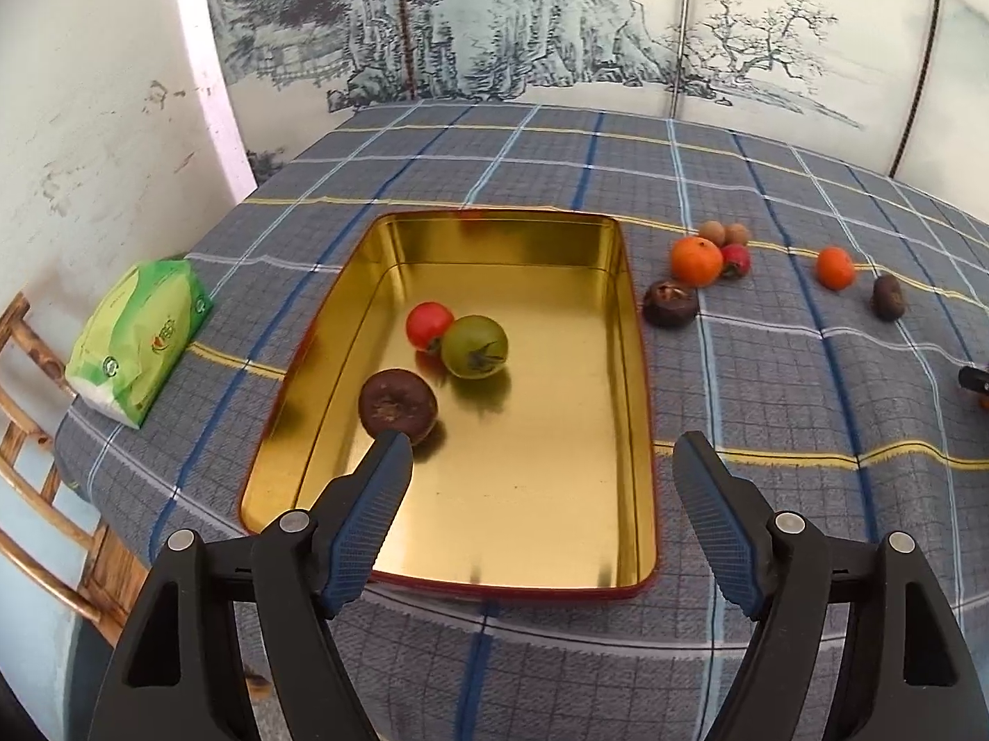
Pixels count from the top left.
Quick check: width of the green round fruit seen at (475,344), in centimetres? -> 3.7 cm
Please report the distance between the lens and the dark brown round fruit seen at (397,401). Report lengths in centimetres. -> 20.7 cm
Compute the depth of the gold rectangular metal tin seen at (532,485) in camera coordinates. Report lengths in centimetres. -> 20.6 cm
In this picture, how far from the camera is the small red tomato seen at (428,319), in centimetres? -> 24.8 cm
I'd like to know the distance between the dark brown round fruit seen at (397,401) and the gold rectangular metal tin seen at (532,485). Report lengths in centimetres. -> 8.1 cm
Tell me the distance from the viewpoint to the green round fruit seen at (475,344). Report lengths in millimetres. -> 230 mm
